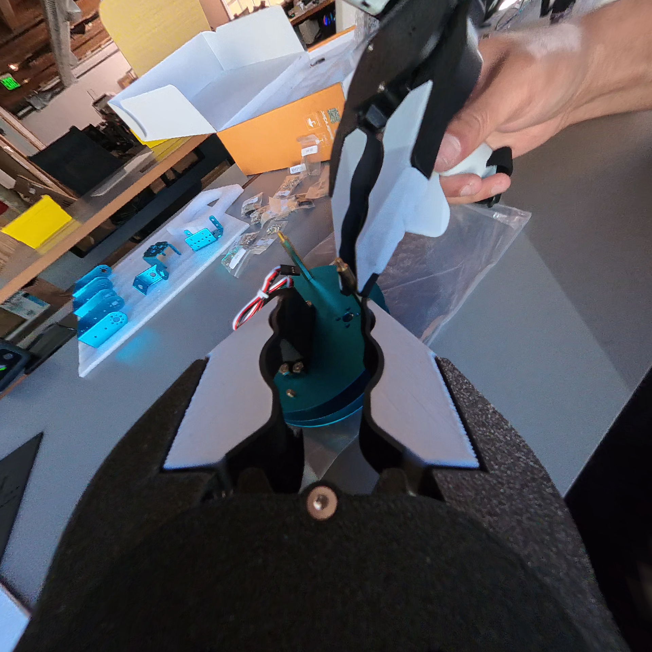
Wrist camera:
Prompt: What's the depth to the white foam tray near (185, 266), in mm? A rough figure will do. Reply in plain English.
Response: The range from the camera to the white foam tray near (185, 266) is 424 mm.

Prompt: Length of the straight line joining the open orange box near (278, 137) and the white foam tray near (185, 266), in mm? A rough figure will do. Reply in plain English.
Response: The distance from the open orange box near (278, 137) to the white foam tray near (185, 266) is 255 mm.

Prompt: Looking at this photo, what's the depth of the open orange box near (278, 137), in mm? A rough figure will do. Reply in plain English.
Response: The open orange box near (278, 137) appears at a camera distance of 441 mm.

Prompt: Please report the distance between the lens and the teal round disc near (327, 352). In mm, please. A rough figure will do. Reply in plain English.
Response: The teal round disc near (327, 352) appears at a camera distance of 172 mm.

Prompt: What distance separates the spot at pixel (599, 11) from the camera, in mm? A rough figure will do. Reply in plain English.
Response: The distance between the lens and the spot at pixel (599, 11) is 168 mm.

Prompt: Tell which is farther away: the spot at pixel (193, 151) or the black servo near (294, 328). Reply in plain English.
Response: Of the spot at pixel (193, 151) and the black servo near (294, 328), the more remote from the camera is the spot at pixel (193, 151).

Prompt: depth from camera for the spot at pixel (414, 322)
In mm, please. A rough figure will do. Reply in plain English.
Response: The spot at pixel (414, 322) appears at a camera distance of 209 mm.

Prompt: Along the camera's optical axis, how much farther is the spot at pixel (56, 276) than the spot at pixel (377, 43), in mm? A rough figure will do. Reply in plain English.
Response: In this image, the spot at pixel (56, 276) is behind the spot at pixel (377, 43) by roughly 875 mm.

